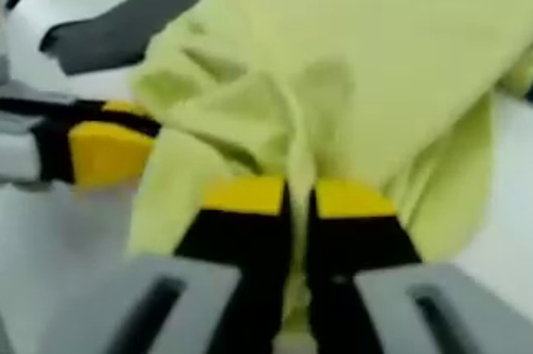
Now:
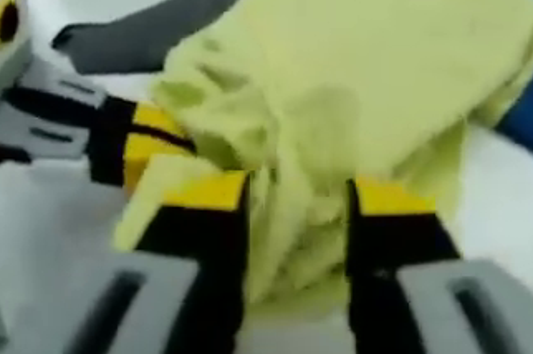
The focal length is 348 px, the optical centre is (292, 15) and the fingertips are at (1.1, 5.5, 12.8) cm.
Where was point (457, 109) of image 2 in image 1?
[480, 78]
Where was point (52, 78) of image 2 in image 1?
[22, 84]
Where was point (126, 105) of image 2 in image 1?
[93, 105]
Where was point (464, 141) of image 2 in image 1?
[492, 112]
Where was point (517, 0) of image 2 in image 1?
out of view
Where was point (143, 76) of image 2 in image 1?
[126, 70]
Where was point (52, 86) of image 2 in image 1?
[25, 93]
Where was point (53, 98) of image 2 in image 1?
[26, 103]
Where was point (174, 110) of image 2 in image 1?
[160, 105]
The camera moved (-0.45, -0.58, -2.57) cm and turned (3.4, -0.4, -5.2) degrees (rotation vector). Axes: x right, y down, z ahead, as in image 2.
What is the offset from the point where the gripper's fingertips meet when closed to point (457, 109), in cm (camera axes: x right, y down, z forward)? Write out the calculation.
Match in image 1: (480, 78)
Lens distortion: too large to triangulate
Estimated depth ≈ 13.1 cm
Right of the camera ≈ 6.9 cm
Down from the camera ≈ 4.0 cm
Offset = (right, down, depth) - fingertips = (6.9, 4.0, 13.1) - (1.1, 5.5, 12.8) = (5.8, -1.5, 0.3) cm
Between the fingers? no
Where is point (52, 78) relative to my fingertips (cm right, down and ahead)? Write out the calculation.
Match in image 1: (22, 84)
Lens distortion: too large to triangulate
Estimated depth ≈ 17.5 cm
Right of the camera ≈ -14.8 cm
Down from the camera ≈ 3.9 cm
Offset = (right, down, depth) - fingertips = (-14.8, 3.9, 17.5) - (1.1, 5.5, 12.8) = (-15.9, -1.6, 4.7) cm
Between the fingers? no
